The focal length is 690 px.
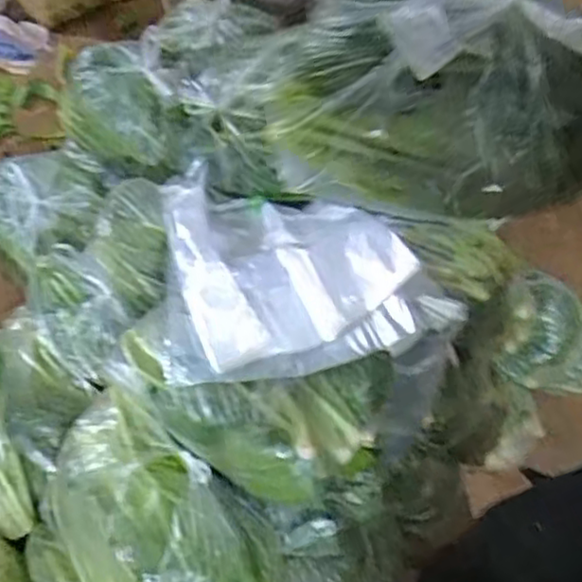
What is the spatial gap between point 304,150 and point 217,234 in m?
0.526

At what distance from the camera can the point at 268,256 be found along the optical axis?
3.835ft

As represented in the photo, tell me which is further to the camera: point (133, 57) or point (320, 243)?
point (133, 57)

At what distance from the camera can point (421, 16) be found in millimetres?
660

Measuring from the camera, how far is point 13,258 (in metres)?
1.718

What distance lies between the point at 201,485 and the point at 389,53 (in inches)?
23.26

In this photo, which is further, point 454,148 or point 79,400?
point 79,400

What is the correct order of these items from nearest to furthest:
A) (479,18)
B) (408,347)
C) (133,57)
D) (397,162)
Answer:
(479,18) < (397,162) < (408,347) < (133,57)

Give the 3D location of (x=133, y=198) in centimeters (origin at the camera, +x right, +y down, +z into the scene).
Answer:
(-29.5, -17.4, 128.7)

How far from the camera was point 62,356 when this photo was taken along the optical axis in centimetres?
128.9

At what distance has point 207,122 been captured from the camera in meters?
1.418

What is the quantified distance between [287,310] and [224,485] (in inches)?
10.72

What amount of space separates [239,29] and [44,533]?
1517mm

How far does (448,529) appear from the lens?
136.5 cm

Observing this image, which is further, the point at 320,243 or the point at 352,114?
the point at 320,243

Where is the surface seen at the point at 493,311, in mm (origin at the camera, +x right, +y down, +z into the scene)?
(365, 37, 1242)

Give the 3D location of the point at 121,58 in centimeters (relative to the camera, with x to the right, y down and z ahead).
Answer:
(-45.9, -63.1, 185.1)

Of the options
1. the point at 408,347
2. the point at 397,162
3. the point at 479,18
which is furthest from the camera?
the point at 408,347

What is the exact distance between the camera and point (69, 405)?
3.782ft

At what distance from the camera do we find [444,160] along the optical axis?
2.289ft

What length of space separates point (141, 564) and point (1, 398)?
0.390 metres

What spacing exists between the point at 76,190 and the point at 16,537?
3.205 ft

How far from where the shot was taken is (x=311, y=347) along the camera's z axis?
0.998 metres
